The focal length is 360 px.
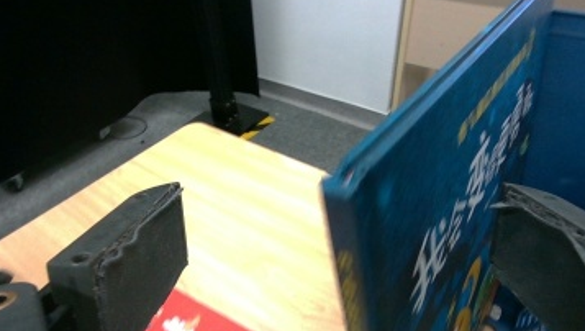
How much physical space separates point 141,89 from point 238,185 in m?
1.352

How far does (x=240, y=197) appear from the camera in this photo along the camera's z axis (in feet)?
1.614

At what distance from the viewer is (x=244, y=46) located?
5.006ft

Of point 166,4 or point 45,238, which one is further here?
point 166,4

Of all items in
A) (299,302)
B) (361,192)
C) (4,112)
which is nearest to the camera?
(361,192)

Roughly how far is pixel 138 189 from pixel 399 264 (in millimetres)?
488

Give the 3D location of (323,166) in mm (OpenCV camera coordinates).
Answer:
(130, 4, 1467)

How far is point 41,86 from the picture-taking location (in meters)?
1.319

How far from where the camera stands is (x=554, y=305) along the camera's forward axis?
0.230 feet

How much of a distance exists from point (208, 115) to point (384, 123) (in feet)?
5.953

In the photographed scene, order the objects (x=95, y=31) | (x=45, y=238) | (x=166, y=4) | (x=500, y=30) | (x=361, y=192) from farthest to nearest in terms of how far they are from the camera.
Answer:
(x=166, y=4)
(x=95, y=31)
(x=45, y=238)
(x=500, y=30)
(x=361, y=192)

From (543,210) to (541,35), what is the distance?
0.164 metres

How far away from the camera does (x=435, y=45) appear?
4.363 feet

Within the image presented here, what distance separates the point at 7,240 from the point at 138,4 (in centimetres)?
127.5

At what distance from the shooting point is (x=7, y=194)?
1.466 metres

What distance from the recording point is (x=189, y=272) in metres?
0.401

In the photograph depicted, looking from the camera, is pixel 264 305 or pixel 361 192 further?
pixel 264 305

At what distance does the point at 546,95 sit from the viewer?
0.744 ft

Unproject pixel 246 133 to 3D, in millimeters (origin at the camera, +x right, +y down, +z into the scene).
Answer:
(-214, -149, 1695)

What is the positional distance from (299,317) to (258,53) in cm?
168.8

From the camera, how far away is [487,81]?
0.409 ft

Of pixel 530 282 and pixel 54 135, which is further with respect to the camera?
pixel 54 135

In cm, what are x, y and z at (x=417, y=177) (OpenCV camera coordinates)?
(3.3, 0.3, 9.3)
